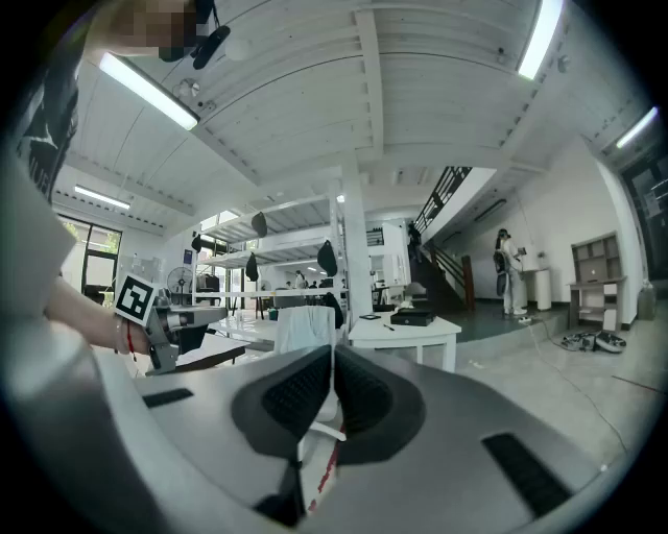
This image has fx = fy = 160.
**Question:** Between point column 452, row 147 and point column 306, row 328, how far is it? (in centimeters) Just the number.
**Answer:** 289.6

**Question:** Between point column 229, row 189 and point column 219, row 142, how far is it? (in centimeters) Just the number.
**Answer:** 100.2

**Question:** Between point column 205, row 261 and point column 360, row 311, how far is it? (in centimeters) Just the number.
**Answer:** 195.0

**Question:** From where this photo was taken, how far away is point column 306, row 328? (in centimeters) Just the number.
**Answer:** 107.9

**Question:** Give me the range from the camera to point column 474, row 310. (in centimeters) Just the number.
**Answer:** 291.3

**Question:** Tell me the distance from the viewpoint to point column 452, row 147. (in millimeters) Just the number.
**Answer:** 1597

